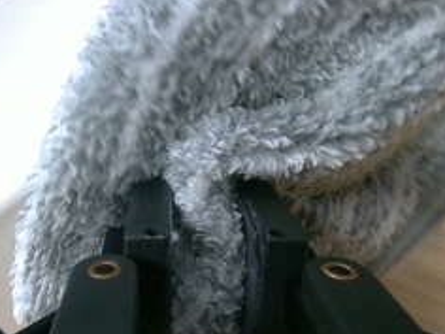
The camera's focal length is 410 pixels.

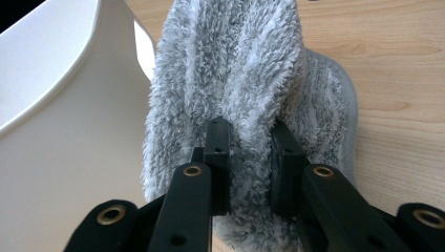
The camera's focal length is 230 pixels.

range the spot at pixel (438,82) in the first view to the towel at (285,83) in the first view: 31 mm
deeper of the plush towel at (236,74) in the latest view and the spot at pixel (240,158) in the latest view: the plush towel at (236,74) in the latest view
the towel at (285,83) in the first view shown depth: 98 mm
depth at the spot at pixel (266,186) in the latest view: 90 mm
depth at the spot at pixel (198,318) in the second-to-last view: 85 mm
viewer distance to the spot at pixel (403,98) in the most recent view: 178 mm
